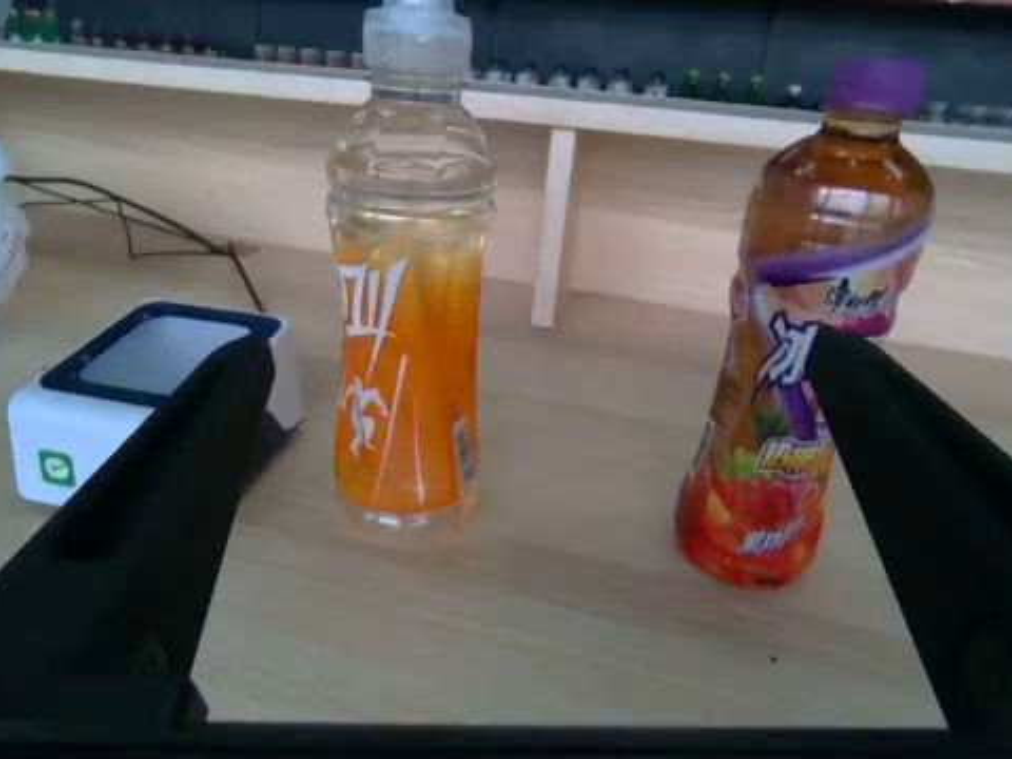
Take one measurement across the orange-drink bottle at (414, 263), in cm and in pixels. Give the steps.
Physical span ≈ 5.9 cm
Edge pixels: (336, 263), (483, 263)
Span in the image = 483 - 336 = 147 px
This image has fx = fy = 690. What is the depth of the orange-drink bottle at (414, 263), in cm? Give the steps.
Distance from the camera = focal length · physical span / span in the image = 690 · 5.9 / 147 = 27.7 cm
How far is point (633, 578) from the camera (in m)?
0.323
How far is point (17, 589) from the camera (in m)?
0.069
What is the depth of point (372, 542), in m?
0.332
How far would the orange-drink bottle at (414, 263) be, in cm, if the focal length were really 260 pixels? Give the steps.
Distance from the camera = focal length · physical span / span in the image = 260 · 5.9 / 147 = 10.4 cm
